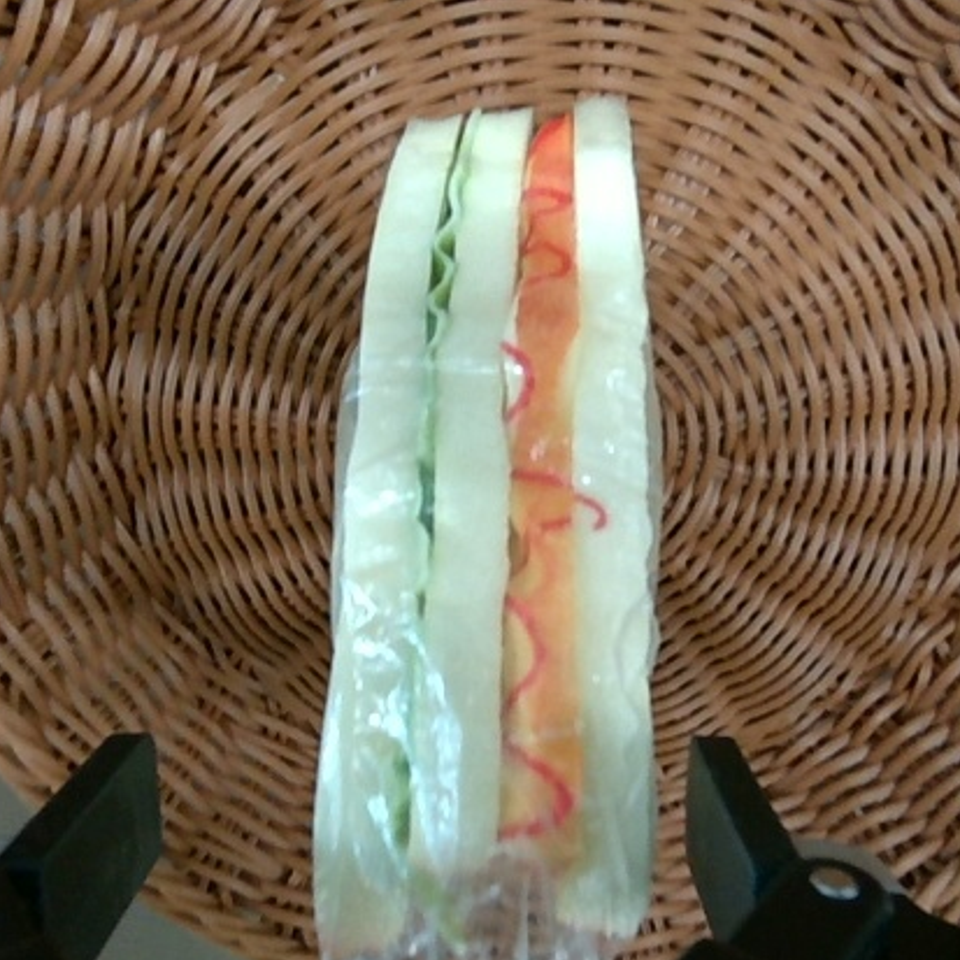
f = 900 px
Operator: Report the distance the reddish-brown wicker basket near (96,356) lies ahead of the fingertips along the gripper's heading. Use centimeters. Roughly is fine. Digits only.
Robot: 7
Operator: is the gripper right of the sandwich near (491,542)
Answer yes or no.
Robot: No.
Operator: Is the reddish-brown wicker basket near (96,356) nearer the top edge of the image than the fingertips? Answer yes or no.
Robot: Yes.
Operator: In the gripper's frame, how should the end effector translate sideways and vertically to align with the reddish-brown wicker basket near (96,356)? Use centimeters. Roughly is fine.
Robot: 8 left, 7 up
